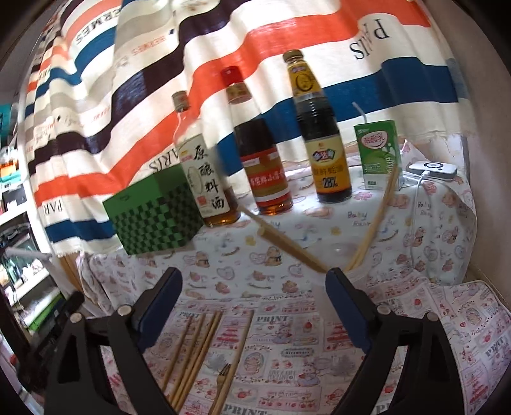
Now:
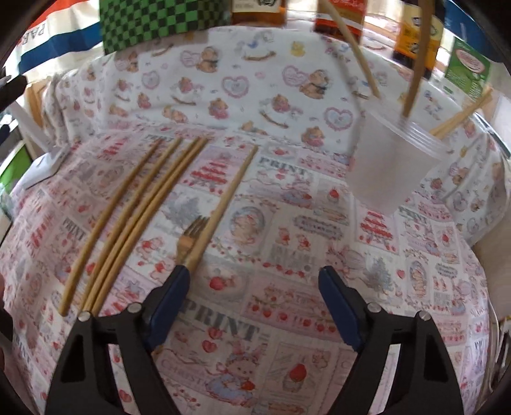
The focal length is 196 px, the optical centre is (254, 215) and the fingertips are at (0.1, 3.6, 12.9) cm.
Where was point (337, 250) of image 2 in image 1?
[310, 362]
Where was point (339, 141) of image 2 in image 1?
[308, 281]
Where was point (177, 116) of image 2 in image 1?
[196, 295]
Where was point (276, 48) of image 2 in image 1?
[238, 244]
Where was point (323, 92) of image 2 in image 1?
[280, 259]
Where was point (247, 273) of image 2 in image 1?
[256, 387]
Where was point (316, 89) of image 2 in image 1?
[274, 259]
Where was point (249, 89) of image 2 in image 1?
[235, 273]
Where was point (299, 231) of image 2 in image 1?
[284, 358]
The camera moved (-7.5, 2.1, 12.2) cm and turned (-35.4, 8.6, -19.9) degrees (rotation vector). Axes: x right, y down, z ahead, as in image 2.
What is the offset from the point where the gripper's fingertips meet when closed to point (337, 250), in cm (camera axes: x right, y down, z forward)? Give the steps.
In image 1: (310, 362)
Lens distortion: large, but it has little effect on this depth
Corrected for the turn = (310, 362) rotated by (35.4, -8.6, 19.9) degrees = (248, 224)
Shift in x = 248 - 337 = -89 px
Pixels from centre = 248 - 254 = -6 px
Depth = (focal length × move right - pixels from centre × move ahead) / shift = (196 × (-7.5) - (-6) × 12.2) / (-89) = (-1470 - (-73.2)) / (-89) = -1396.8 / (-89) = 15.7 cm
Right of the camera ≈ 7.2 cm
Down from the camera ≈ 3.0 cm
Offset = (right, down, depth) - fingertips = (7.2, 3.0, 15.7) - (0.1, 3.6, 12.9) = (7.1, -0.6, 2.8) cm
Between the fingers? no
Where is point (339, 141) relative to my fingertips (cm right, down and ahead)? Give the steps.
In image 1: (308, 281)
Lens distortion: too large to triangulate
Depth by eye ≈ 22.2 cm
Right of the camera ≈ 10.9 cm
Down from the camera ≈ -9.5 cm
Offset = (right, down, depth) - fingertips = (10.9, -9.5, 22.2) - (0.1, 3.6, 12.9) = (10.8, -13.1, 9.3) cm
Between the fingers? no
